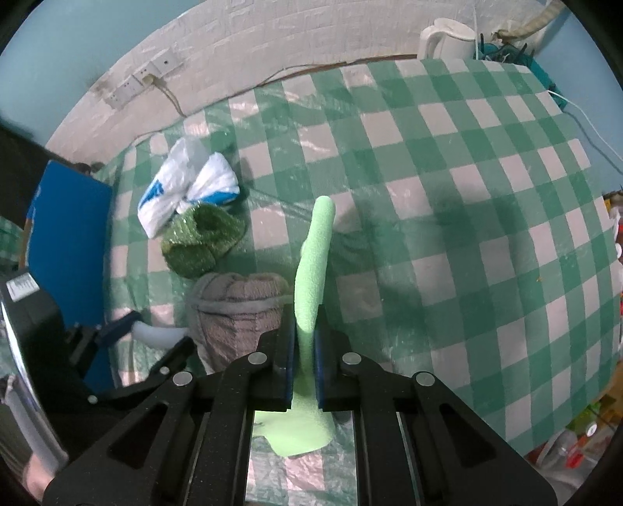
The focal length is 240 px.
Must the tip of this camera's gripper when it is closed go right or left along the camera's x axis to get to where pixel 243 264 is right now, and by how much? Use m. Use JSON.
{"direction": "left", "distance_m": 0.049}

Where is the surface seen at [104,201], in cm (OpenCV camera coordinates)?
(-26.4, -6.8, 23.8)

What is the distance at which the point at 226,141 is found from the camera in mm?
215

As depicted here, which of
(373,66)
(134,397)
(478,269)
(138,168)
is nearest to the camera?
(134,397)

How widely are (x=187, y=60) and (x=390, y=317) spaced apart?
837mm

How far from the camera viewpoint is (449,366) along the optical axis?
13.8 centimetres

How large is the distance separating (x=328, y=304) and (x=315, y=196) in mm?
85

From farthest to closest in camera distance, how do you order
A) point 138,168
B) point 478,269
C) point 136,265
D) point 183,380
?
point 138,168 → point 136,265 → point 478,269 → point 183,380

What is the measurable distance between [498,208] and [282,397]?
8.16 inches

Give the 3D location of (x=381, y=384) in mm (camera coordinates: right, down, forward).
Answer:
(25, 41, 63)

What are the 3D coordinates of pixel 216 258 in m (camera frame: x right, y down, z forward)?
(-0.073, 0.005, 0.198)

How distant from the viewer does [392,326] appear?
0.520 ft

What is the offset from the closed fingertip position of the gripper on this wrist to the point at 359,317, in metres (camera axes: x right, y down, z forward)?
(0.041, 0.010, 0.037)

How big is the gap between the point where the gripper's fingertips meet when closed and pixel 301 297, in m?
0.026

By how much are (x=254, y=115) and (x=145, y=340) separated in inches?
9.44

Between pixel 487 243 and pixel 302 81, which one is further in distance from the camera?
pixel 302 81

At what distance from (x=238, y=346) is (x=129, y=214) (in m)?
0.215

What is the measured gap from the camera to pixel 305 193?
19.3cm

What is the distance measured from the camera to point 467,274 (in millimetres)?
150

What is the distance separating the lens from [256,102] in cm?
20.4

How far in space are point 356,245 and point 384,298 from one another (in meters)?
0.044

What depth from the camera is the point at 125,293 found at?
20.4 cm

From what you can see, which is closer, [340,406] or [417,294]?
[340,406]

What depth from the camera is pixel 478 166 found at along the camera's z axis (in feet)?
0.519

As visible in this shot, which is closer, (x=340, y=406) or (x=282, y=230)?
(x=340, y=406)

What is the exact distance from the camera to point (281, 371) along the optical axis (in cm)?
7.3

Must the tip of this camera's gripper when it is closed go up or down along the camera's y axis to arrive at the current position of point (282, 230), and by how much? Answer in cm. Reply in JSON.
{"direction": "up", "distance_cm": 5.4}
